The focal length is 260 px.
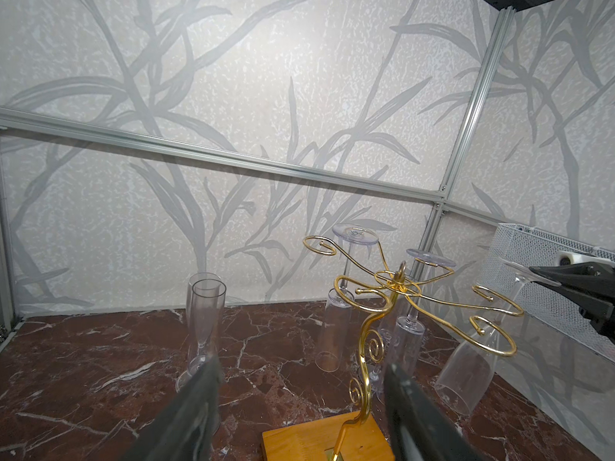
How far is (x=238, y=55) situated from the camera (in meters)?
0.583

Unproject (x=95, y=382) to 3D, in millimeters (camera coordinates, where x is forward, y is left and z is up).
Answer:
(453, 380, -254)

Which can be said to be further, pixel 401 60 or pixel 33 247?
pixel 401 60

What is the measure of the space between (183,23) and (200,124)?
18.3 cm

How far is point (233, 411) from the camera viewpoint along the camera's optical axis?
464mm

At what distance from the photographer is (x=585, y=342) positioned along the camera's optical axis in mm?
558

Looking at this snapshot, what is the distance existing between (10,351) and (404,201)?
105.8cm

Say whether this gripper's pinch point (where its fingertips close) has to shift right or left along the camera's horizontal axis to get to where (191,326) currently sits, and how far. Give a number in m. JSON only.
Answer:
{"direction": "left", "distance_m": 0.172}

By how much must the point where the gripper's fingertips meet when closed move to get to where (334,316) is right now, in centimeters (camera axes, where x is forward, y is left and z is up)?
(33.7, -4.8, -8.3)

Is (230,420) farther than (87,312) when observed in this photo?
No

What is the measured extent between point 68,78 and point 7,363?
0.499 metres

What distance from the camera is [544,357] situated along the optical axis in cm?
70.5

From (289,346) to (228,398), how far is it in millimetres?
191

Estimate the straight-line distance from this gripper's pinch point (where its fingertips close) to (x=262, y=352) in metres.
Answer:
0.568

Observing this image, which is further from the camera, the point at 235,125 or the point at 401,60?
the point at 401,60

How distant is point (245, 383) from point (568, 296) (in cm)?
53.5

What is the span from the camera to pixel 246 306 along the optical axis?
0.747 metres

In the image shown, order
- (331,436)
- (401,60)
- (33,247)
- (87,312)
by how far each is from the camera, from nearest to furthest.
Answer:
1. (331,436)
2. (33,247)
3. (87,312)
4. (401,60)

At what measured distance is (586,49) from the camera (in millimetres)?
670

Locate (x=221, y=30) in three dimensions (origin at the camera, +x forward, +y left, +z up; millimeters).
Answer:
(555, 186, 407)

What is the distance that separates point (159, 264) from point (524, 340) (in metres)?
1.019

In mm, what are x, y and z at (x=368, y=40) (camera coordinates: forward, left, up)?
(692, -163, 475)

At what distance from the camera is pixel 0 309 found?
1.721 feet

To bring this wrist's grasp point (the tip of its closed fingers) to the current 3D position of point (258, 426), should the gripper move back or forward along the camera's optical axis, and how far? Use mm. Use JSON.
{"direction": "forward", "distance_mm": 357}

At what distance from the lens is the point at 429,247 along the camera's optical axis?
40.17 inches

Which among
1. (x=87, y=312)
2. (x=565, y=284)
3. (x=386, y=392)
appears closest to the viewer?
(x=386, y=392)

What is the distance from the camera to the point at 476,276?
0.874 metres
